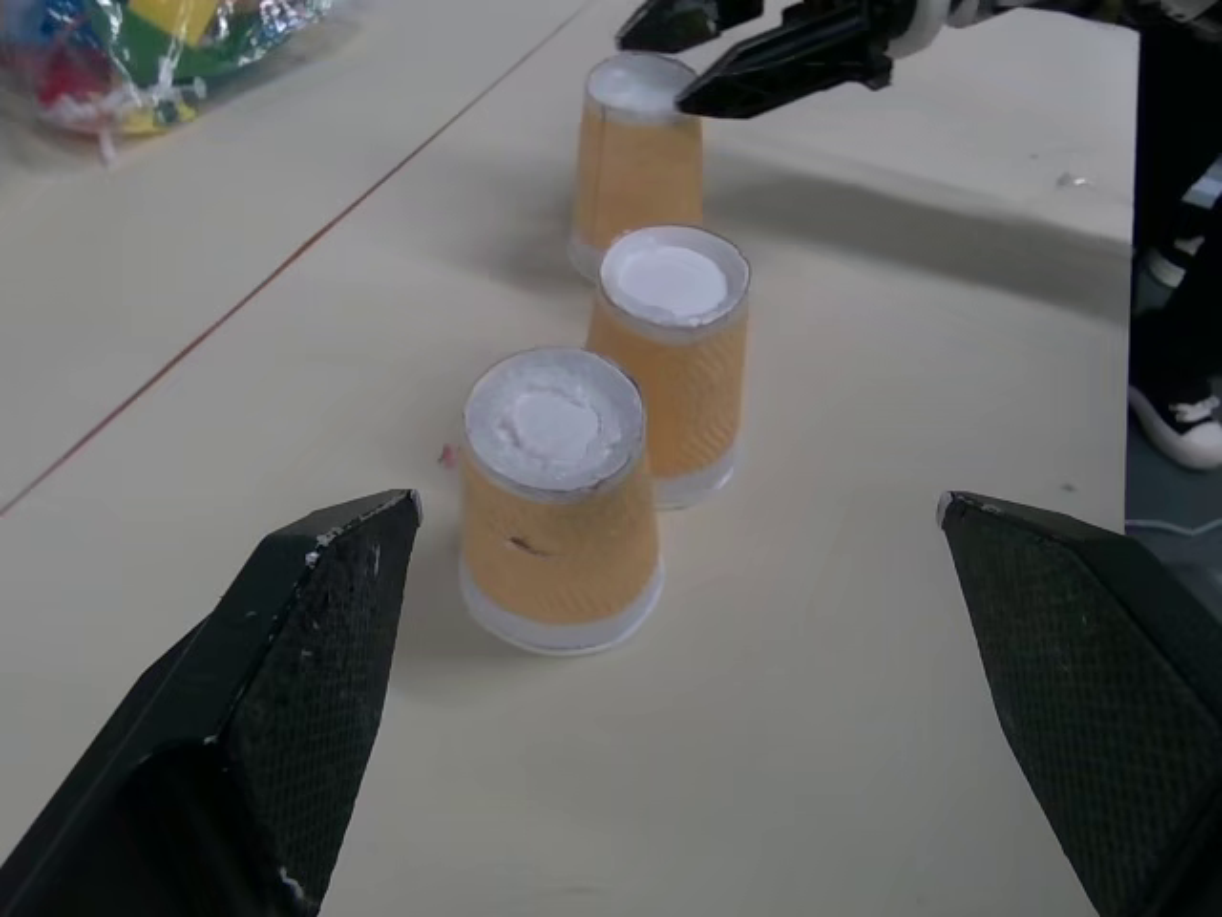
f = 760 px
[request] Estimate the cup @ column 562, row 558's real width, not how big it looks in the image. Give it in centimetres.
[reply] 5.2 centimeters
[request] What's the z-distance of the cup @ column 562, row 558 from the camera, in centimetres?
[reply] 20.9 centimeters
